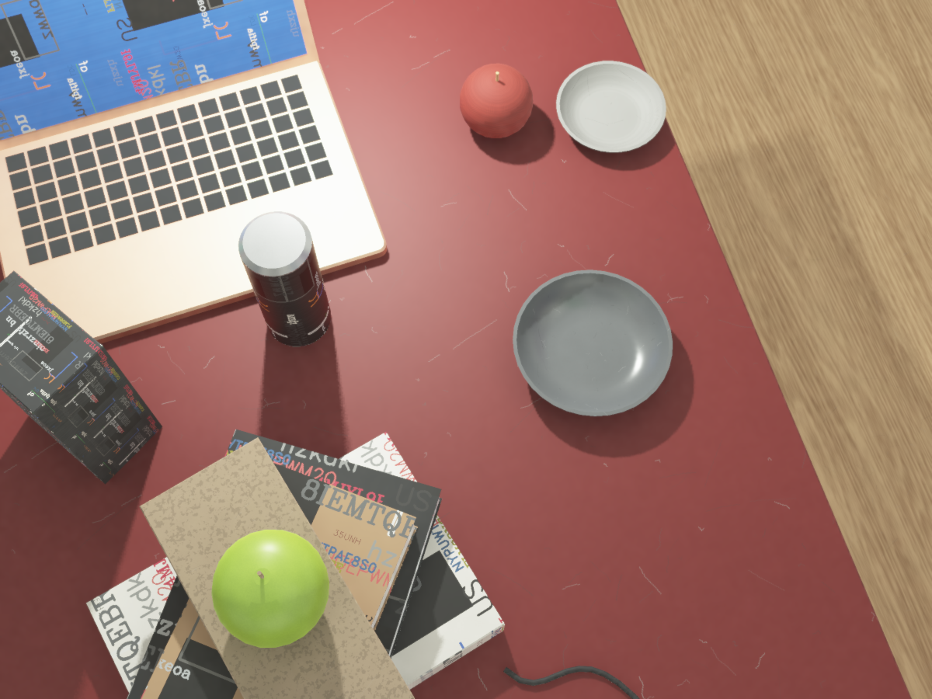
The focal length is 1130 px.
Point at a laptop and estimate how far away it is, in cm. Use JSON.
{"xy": [165, 153], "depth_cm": 98.1}
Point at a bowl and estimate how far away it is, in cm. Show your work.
Location: (610, 106)
Edges: (557, 98), (665, 114)
Apparent span = sqrt((665 - 557)**2 + (114 - 98)**2) = 109 px
True span ~ 9.6 cm
Depth = focal length * true span / apparent span = 1130 * 9.6 / 109 = 99.5 cm
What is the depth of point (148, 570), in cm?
82.2
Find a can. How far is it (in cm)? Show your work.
Location: (286, 277)
Edges: (253, 287), (320, 270)
Apparent span = sqrt((320 - 253)**2 + (287 - 270)**2) = 69 px
True span ~ 5.0 cm
Depth = focal length * true span / apparent span = 1130 * 5.0 / 69 = 81.9 cm
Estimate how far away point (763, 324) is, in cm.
181.0
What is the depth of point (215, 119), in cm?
99.4
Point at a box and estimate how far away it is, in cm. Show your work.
Location: (68, 382)
Edges: (26, 412), (95, 339)
Apparent span = sqrt((95 - 26)**2 + (412 - 339)**2) = 100 px
True span ~ 6.4 cm
Depth = focal length * true span / apparent span = 1130 * 6.4 / 100 = 72.3 cm
